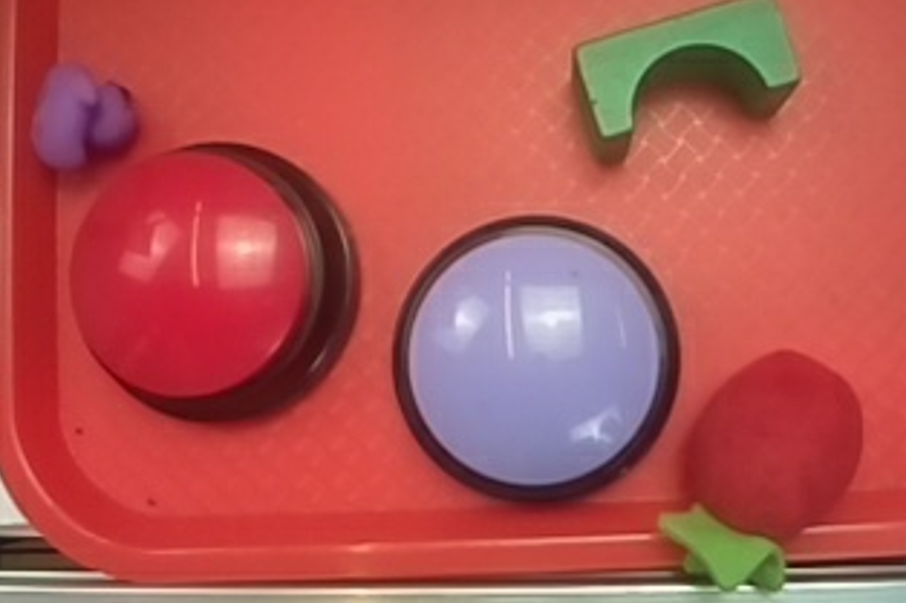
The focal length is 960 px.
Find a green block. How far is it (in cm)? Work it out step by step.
Pixel: (691, 70)
Opposite edges: (585, 103), (793, 44)
Size in the image = √((793 - 585)² + (103 - 44)²) = 216 px
Actual size ≈ 6.3 cm
Depth = focal length · actual size / size in the image = 960 · 6.3 / 216 = 28.0 cm
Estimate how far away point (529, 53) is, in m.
0.310
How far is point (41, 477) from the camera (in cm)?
29.0
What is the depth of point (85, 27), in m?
0.311
